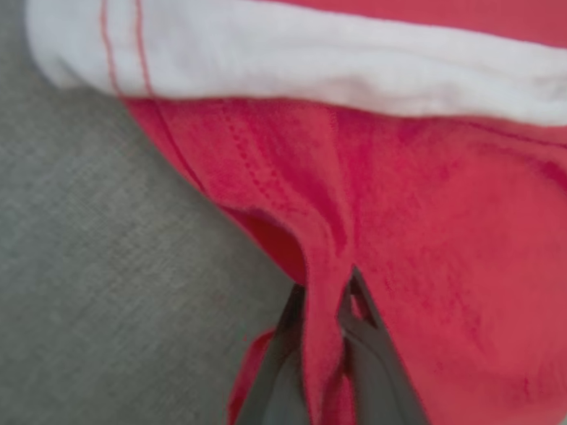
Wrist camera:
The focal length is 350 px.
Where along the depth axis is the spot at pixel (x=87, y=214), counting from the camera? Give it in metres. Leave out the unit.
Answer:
0.092
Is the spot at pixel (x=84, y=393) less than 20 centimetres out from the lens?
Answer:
Yes
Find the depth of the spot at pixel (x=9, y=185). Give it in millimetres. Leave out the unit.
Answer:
88
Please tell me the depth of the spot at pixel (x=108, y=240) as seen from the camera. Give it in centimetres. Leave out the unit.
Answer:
9.3
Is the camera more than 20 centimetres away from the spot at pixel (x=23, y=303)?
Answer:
No
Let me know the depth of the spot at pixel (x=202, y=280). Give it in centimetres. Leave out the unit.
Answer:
10.2
